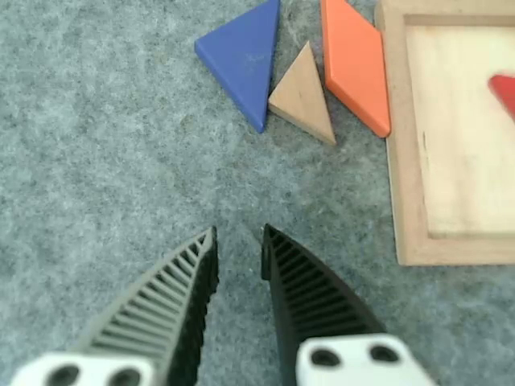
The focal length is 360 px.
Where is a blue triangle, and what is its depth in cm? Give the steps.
Pixel: (241, 56)
Edges: (198, 57), (272, 67)
Apparent span = sqrt((272 - 198)^2 + (67 - 57)^2) = 75 px
True span ≈ 3.2 cm
Depth = focal length * true span / apparent span = 360 * 3.2 / 75 = 15.4 cm
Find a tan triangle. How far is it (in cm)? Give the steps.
Pixel: (304, 96)
Edges: (269, 106), (323, 92)
Apparent span = sqrt((323 - 269)^2 + (106 - 92)^2) = 56 px
True span ≈ 2.4 cm
Depth = focal length * true span / apparent span = 360 * 2.4 / 56 = 15.4 cm
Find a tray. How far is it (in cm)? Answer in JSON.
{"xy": [394, 161], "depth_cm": 15.5}
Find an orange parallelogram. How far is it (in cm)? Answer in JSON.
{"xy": [354, 64], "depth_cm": 15.5}
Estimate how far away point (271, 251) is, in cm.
12.0
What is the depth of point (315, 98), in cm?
15.6
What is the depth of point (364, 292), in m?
0.147
